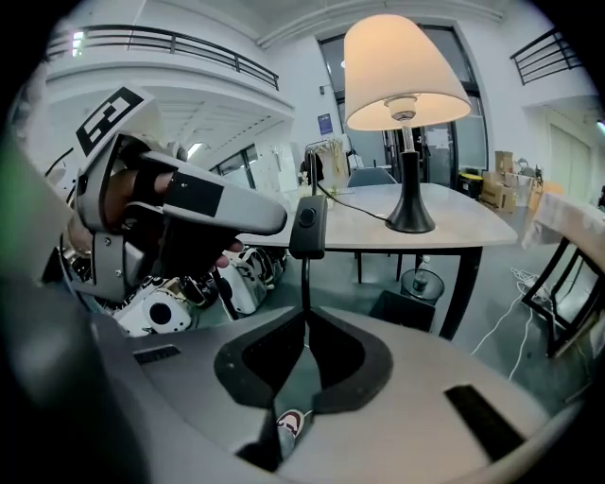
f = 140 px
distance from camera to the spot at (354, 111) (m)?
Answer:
0.160 m
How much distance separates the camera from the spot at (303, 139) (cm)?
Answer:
308.3 cm
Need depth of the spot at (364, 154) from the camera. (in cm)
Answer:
291.8 cm
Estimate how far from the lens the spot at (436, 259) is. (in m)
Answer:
1.061 m
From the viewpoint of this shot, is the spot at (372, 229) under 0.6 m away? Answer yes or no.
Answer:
yes
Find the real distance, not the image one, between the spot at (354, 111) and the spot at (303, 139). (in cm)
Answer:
366.4 cm
